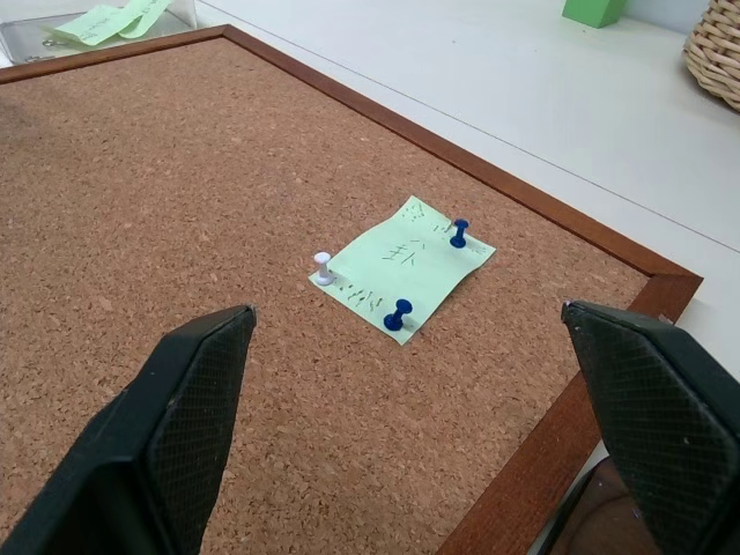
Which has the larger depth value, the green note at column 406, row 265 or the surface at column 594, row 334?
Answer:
green note at column 406, row 265
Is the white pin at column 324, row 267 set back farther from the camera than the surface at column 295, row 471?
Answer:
yes
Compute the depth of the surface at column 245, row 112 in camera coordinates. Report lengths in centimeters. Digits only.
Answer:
28.4
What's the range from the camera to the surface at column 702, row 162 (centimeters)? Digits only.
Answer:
29.6
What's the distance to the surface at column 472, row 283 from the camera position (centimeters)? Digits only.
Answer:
19.9
